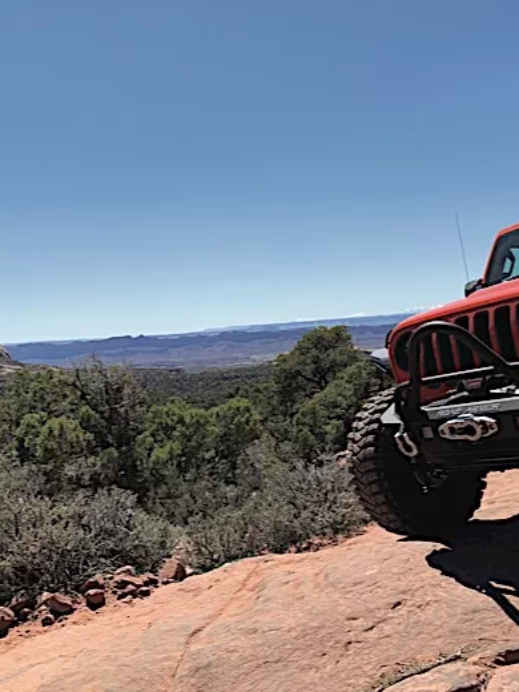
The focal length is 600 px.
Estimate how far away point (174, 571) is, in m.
6.148
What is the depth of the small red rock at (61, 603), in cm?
530.1
